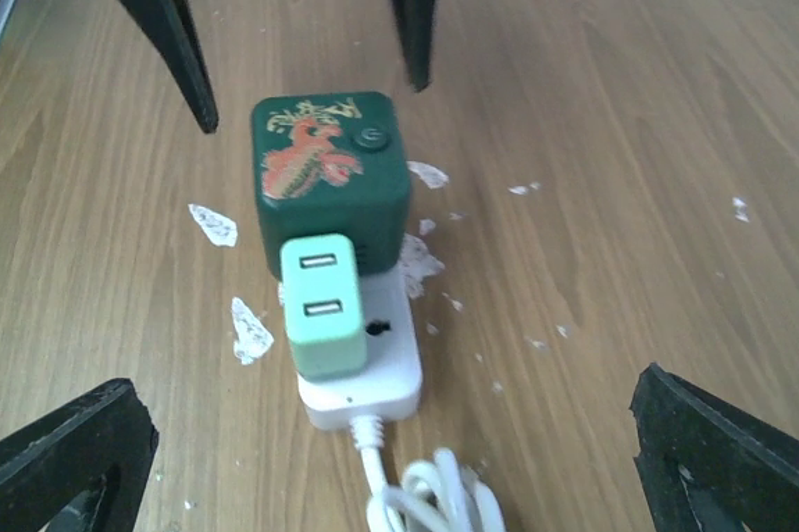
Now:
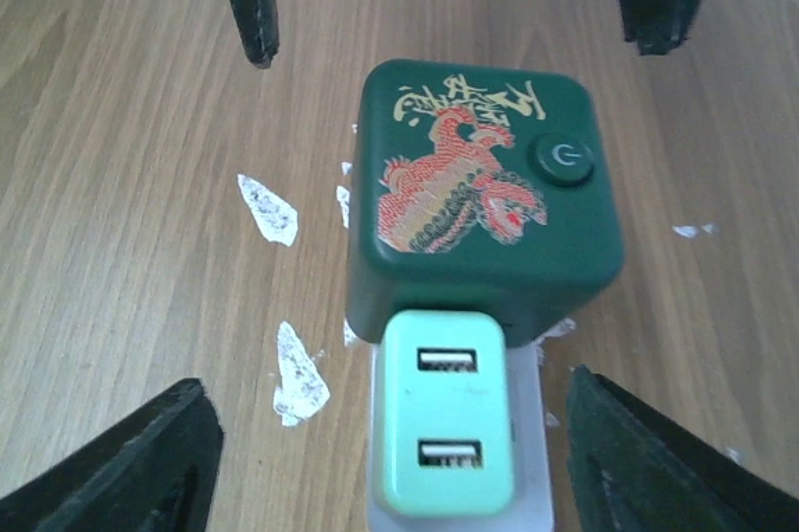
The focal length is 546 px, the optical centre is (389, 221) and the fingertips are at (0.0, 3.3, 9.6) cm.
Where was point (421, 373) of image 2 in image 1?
[302, 270]
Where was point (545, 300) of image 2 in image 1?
[374, 219]
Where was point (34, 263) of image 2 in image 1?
[45, 288]
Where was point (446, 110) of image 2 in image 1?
[299, 121]
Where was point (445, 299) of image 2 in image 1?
[313, 228]
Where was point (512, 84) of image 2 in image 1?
[339, 100]
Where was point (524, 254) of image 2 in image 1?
[350, 190]
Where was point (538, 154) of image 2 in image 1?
[355, 137]
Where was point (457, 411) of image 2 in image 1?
[324, 285]
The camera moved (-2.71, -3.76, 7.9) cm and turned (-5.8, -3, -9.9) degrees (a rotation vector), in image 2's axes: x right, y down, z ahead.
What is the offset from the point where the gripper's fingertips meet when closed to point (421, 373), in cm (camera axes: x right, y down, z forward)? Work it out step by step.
Match in image 1: (302, 270)
Lens distortion: small
Corrected for the turn = (302, 270) rotated by (5.8, 3, 9.9) degrees = (329, 202)
Disparity in y = 202 - 373 = -171 px
Pixels from centre = 202 - 221 = -19 px
Depth = (focal length × move down - pixels from centre × move ahead) / disparity = (546 × (-3.76) - (-19) × 7.9) / (-171) = (-2052.96 - (-150.1)) / (-171) = -1902.86 / (-171) = 11.1 cm
Right of the camera = (x - centre x) × depth / focal length = (421 - 389) × 11.1 / 546 = 0.7 cm
Down from the camera = (y - centre y) × depth / focal length = (373 - 221) × 11.1 / 546 = 3.1 cm
Offset = (right, down, depth) - fingertips = (0.7, 3.1, 11.1) - (0.0, 3.3, 9.6) = (0.7, -0.2, 1.5) cm
Between the fingers? maybe
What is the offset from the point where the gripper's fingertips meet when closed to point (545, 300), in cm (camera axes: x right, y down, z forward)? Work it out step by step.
Match in image 1: (374, 219)
Lens distortion: small
Corrected for the turn = (374, 219) rotated by (5.8, 3, 9.9) degrees = (408, 164)
Disparity in x = 408 - 545 = -137 px
Pixels from centre = 408 - 389 = 19 px
Depth = (focal length × move right - pixels from centre × move ahead) / disparity = (546 × (-2.71) - 19 × 7.9) / (-137) = (-1479.66 - 150.1) / (-137) = -1629.76 / (-137) = 11.9 cm
Right of the camera = (x - centre x) × depth / focal length = (545 - 389) × 11.9 / 546 = 3.4 cm
Down from the camera = (y - centre y) × depth / focal length = (300 - 221) × 11.9 / 546 = 1.7 cm
Offset = (right, down, depth) - fingertips = (3.4, 1.7, 11.9) - (0.0, 3.3, 9.6) = (3.4, -1.6, 2.3) cm
Between the fingers? no
